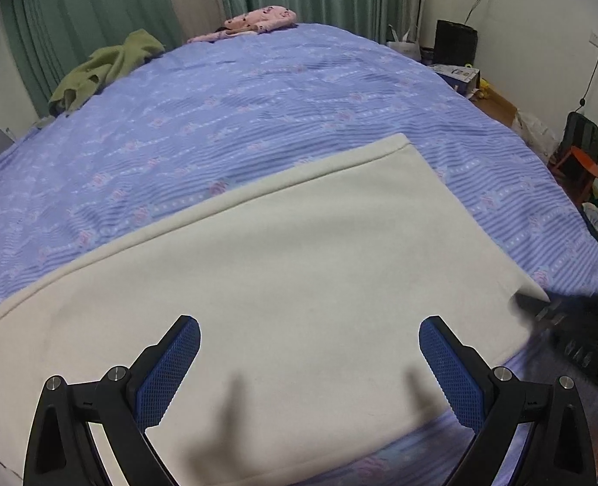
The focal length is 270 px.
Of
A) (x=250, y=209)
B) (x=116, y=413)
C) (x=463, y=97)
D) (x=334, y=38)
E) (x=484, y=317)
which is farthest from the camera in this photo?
(x=334, y=38)

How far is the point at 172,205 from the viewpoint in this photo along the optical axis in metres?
0.233

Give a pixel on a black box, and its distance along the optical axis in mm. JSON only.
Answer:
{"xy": [455, 38], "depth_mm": 1254}

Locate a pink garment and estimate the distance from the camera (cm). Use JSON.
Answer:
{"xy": [261, 21], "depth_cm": 74.4}

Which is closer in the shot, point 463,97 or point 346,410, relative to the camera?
point 346,410

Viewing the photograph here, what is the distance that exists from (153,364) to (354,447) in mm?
116

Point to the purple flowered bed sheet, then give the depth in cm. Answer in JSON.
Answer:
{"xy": [270, 114], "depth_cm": 31.4}

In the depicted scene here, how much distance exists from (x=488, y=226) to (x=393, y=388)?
0.556ft

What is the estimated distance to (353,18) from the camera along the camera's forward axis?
141.8 centimetres

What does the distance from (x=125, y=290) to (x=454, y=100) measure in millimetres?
549

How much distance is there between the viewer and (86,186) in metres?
0.273

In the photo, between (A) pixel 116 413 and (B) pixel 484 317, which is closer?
(A) pixel 116 413

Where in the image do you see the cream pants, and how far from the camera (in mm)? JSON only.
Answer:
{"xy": [291, 252], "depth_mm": 192}

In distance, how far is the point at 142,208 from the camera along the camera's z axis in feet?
0.771

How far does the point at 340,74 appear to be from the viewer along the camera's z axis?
0.404m

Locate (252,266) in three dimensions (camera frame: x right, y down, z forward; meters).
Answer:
(-0.033, 0.017, 0.187)

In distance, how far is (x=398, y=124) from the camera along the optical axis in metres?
0.294

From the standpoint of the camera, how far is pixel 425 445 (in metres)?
0.108

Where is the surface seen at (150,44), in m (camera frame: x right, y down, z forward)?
(-0.597, -0.781, 0.703)

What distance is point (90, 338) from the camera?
0.156 metres

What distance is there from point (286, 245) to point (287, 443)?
0.444ft

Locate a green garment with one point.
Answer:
(105, 66)
